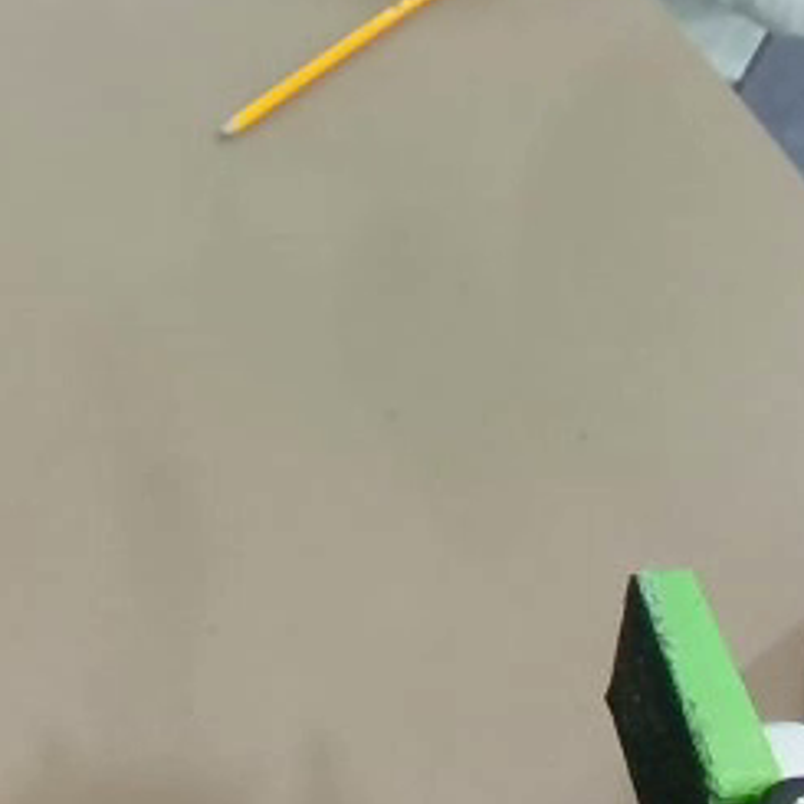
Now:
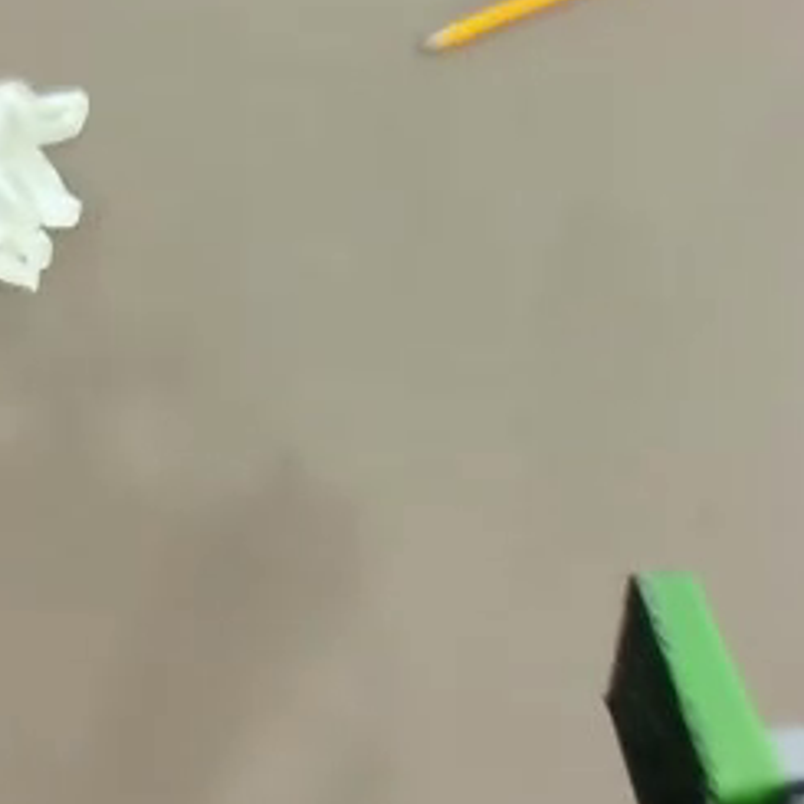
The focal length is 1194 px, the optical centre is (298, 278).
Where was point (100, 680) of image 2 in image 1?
[86, 721]
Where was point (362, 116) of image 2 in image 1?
[187, 204]
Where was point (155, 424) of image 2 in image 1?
[78, 489]
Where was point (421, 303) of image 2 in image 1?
[278, 336]
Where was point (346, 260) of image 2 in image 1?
[204, 318]
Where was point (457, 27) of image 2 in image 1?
[245, 112]
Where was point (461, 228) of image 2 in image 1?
[295, 268]
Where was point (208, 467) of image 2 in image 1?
[133, 513]
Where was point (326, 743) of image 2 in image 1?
[307, 728]
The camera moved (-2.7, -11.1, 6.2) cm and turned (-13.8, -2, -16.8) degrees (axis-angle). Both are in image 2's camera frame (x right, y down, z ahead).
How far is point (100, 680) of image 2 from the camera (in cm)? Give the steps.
Same point in image 1: (86, 721)
Lens distortion: too large to triangulate
Depth by eye ≈ 41.5 cm
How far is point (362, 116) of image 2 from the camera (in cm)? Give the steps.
Same point in image 1: (187, 204)
Lens distortion: small
With the camera's turn undone = (187, 204) rotated by (13.8, 2, 16.8) degrees = (295, -115)
Shift in y = -115 - 116 = -231 px
Pixels from centre = -115 - 278 = -393 px
Depth = (focal length * move down - pixels from centre * move ahead) / shift = (1194 * (-11.1) - (-393) * 6.2) / (-231) = (-13253.4 - (-2436.6)) / (-231) = -10816.8 / (-231) = 46.8 cm
